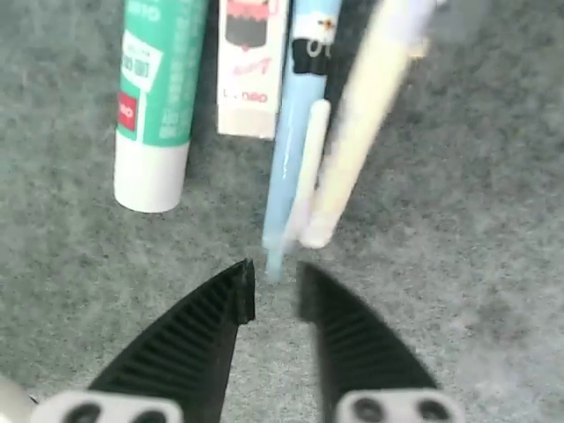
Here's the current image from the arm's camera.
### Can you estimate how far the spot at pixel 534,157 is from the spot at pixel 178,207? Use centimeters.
approximately 12 centimeters

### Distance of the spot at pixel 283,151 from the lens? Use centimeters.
approximately 12 centimeters

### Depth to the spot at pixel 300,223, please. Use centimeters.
approximately 13 centimeters

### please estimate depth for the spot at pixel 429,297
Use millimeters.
approximately 147 millimeters

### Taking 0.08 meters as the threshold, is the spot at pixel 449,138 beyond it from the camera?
yes

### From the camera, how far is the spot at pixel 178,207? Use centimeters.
approximately 14 centimeters

